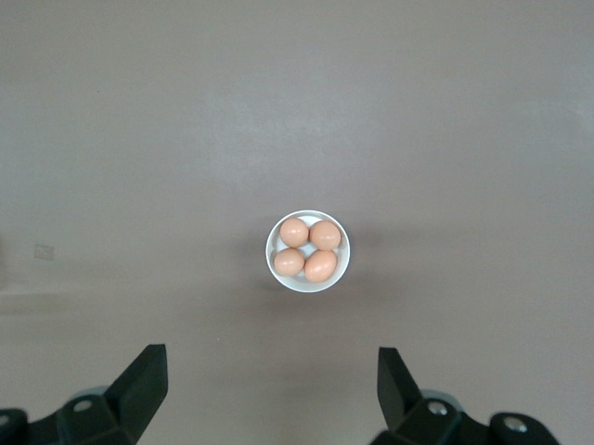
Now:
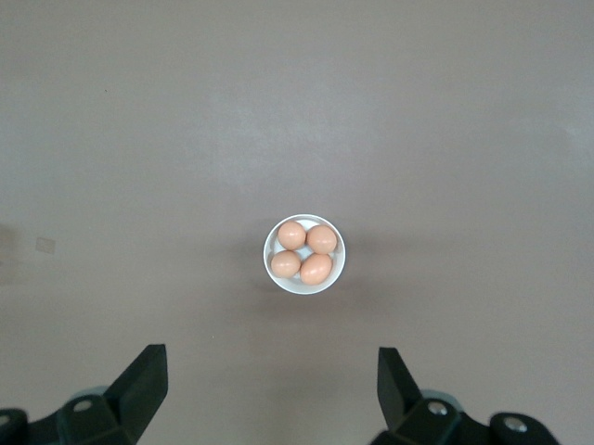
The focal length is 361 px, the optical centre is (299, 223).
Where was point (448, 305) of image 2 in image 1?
[458, 298]
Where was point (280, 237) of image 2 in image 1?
[282, 235]
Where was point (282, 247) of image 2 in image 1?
[285, 245]
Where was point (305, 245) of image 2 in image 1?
[308, 241]
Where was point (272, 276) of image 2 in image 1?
[275, 275]
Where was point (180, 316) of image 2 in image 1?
[184, 319]
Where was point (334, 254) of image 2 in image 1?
[338, 250]
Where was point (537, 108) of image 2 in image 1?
[544, 90]
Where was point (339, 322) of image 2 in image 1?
[346, 319]
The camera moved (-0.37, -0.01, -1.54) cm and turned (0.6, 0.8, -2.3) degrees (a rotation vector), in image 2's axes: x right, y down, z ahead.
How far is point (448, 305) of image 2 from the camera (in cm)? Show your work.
Same point in image 1: (458, 298)
Lens distortion: small
Corrected for the turn = (458, 298) rotated by (-0.6, -0.8, 2.3) degrees = (449, 308)
Shift in y = 308 - 305 = 3 px, too small to triangulate
Depth ~ 58.9 cm
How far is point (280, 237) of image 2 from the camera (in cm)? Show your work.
Same point in image 1: (282, 235)
Lens distortion: small
Corrected for the turn = (282, 235) rotated by (-0.6, -0.8, 2.3) degrees = (276, 238)
Shift in x = 276 - 280 = -4 px, too small to triangulate
Depth ~ 52.2 cm
